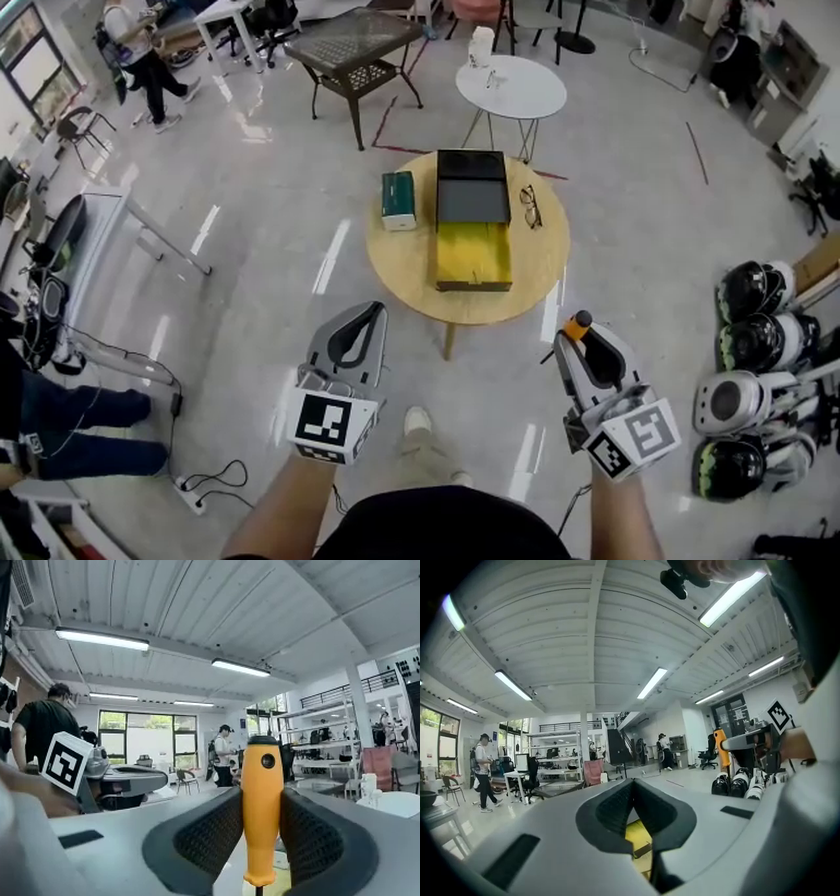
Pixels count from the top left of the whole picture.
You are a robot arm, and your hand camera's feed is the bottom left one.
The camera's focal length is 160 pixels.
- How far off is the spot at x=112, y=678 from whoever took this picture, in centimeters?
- 406.4 centimeters
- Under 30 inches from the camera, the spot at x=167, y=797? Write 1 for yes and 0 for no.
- 0
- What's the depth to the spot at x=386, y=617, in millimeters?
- 1244 millimeters
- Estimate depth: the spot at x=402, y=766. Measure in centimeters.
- 132.8 centimeters
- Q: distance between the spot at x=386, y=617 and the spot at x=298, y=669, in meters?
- 2.312 meters
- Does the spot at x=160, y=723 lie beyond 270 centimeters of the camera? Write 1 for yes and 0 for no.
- 1
